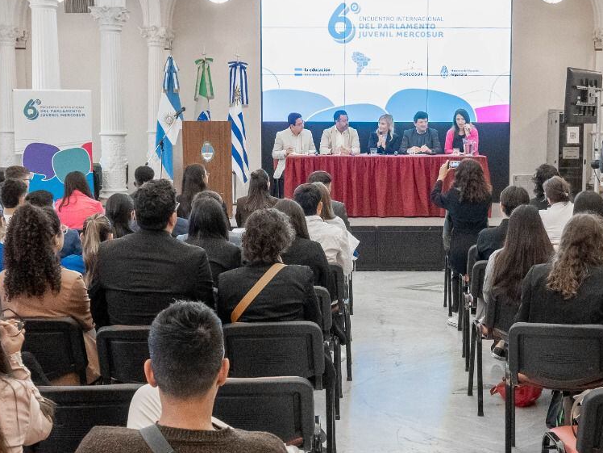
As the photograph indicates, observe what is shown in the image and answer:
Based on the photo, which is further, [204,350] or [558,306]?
[558,306]

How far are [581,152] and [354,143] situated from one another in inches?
192

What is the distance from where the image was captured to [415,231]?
8.87 meters

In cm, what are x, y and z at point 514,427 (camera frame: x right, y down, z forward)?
(107, 100, 397)

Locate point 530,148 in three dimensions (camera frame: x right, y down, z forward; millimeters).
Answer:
(4554, -1556, 15667)

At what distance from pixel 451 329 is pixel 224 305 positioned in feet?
10.1

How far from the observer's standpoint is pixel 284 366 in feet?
11.3

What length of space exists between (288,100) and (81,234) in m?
7.70

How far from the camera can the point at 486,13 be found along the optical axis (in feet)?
38.3

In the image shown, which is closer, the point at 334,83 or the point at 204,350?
the point at 204,350

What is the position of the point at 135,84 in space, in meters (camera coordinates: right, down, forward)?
(-3.42, -2.95, 16.97)

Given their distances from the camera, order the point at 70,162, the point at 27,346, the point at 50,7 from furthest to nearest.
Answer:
the point at 50,7 → the point at 70,162 → the point at 27,346

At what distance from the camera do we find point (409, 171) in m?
9.65

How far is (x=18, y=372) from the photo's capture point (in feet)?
7.59

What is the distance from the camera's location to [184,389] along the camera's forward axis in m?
1.73

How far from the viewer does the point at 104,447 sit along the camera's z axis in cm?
164

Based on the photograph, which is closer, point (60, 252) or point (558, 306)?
point (558, 306)

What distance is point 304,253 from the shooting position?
4364 millimetres

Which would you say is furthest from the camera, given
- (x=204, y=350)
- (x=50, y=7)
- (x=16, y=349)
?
(x=50, y=7)

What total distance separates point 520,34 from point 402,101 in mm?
4929

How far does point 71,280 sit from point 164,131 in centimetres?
772

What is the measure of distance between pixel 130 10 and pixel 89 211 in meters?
12.6

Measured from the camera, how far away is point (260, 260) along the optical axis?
372cm
